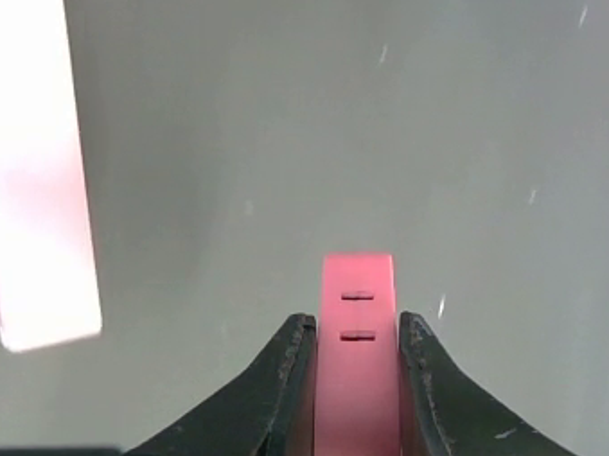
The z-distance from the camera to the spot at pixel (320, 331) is 15cm.
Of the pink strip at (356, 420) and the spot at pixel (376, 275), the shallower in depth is the pink strip at (356, 420).
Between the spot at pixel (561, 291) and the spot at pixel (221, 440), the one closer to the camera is the spot at pixel (221, 440).
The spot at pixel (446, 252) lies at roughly 37cm from the camera.
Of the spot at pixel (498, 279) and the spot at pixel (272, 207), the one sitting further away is the spot at pixel (498, 279).
